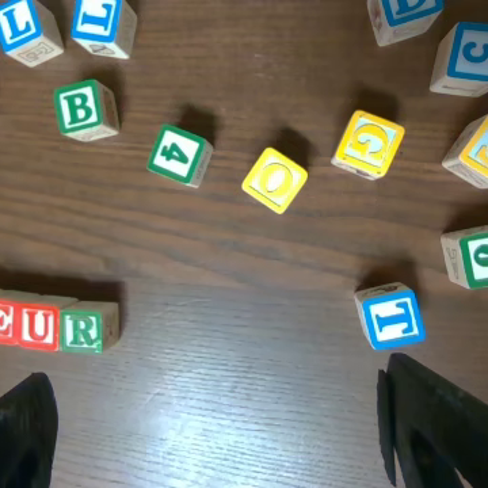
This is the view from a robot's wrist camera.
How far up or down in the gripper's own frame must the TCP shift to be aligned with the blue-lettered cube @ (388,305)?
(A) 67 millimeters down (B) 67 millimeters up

(A) 67 millimeters down

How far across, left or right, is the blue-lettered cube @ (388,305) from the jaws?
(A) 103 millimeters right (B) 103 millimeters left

(A) 103 millimeters right

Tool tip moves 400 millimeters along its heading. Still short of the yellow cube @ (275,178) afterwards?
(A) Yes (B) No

(B) No

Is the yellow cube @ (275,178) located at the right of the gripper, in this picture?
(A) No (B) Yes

(B) Yes

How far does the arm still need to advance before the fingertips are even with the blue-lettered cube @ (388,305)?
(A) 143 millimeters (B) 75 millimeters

(A) 143 millimeters

